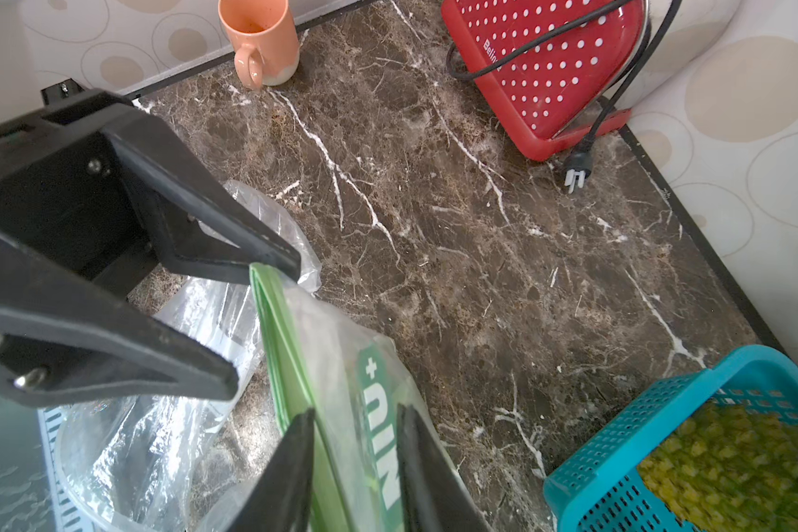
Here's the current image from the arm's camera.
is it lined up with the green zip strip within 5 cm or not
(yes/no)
Yes.

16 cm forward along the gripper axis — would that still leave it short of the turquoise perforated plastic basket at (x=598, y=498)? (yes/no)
No.

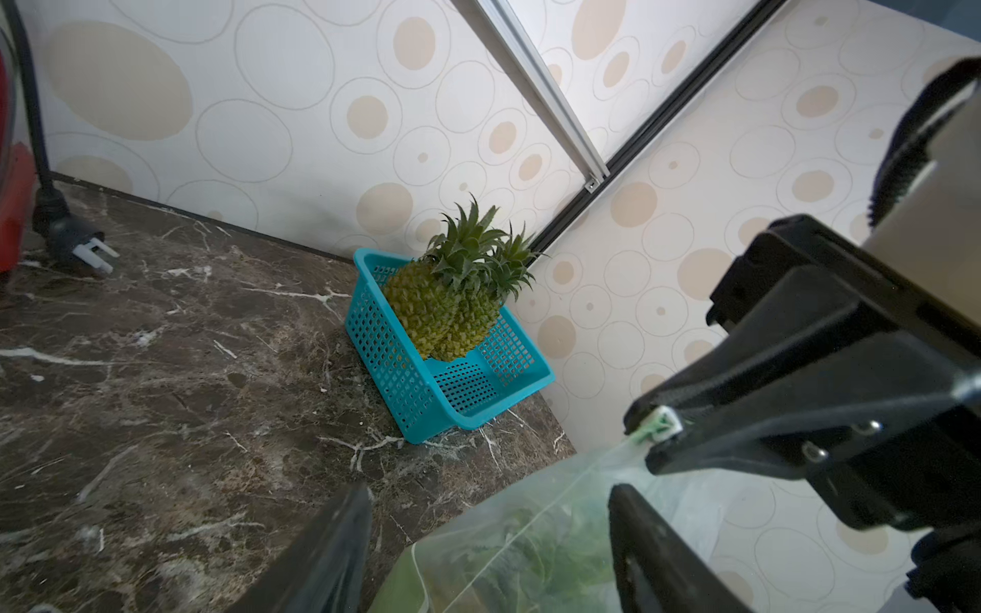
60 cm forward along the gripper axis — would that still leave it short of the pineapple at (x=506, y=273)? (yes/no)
No.

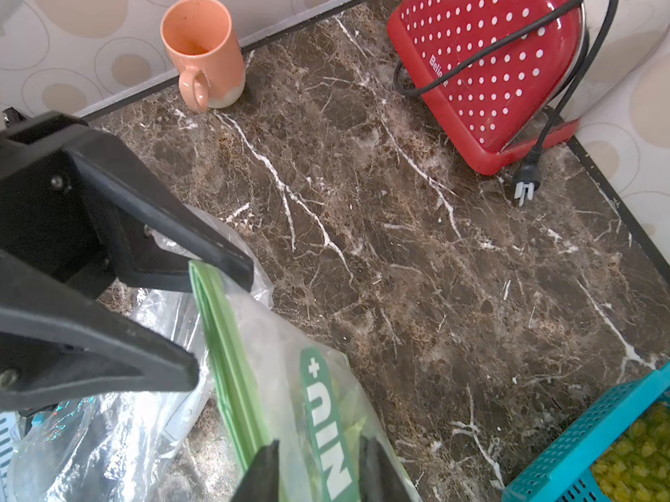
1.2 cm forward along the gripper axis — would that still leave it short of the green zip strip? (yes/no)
Yes.

